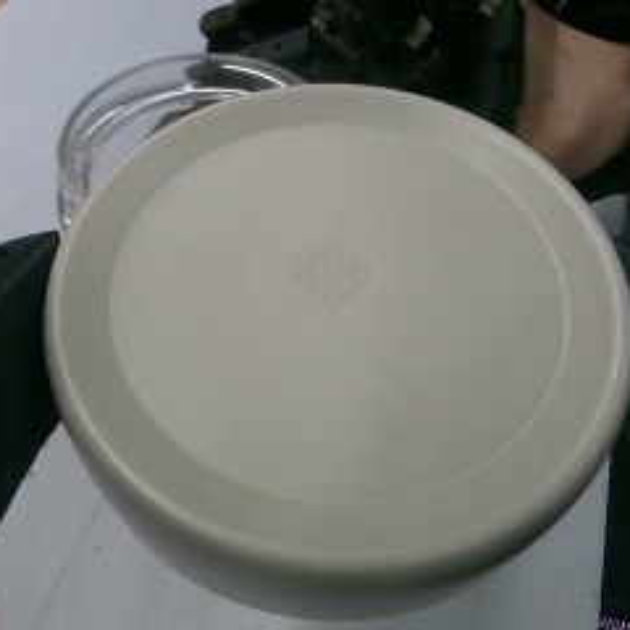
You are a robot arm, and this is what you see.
* **width across the round off-white lid located at (x=339, y=329) (millimeters):** 77
* **the round off-white lid located at (x=339, y=329) z-depth (millimeters):** 76
